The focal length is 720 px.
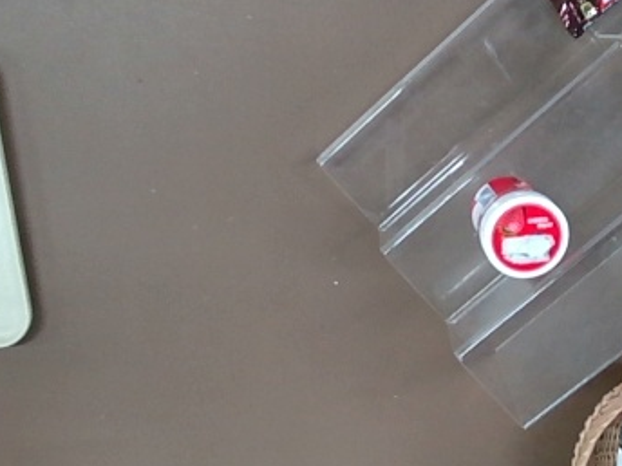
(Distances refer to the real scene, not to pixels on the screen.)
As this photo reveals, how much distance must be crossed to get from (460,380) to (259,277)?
0.653 ft

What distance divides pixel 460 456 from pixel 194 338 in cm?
26.4

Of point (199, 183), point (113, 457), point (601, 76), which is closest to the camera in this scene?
point (601, 76)

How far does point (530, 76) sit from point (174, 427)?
0.44m

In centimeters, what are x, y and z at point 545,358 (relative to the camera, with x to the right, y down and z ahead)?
(18.1, 9.8, 53.6)

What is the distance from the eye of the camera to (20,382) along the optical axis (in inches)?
26.52

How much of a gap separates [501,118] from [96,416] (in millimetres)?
442

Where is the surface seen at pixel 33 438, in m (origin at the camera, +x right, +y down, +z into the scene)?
(-0.247, 0.187, 0.688)

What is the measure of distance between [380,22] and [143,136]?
0.682ft

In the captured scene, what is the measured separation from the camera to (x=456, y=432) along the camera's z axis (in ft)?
2.10

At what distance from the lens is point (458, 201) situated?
57.3 cm

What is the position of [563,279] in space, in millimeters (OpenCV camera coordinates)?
(201, 36, 551)

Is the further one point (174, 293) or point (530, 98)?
point (174, 293)

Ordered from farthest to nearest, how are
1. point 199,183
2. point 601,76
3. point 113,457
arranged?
point 113,457, point 199,183, point 601,76

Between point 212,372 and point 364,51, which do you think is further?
point 212,372

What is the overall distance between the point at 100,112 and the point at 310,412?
0.31 metres

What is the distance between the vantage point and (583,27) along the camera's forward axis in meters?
0.48

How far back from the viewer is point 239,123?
591 millimetres

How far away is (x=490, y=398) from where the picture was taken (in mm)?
623

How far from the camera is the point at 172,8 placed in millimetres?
574

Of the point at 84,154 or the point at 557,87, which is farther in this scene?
the point at 84,154

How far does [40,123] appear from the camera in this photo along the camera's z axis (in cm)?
60.9

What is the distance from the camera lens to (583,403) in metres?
0.62
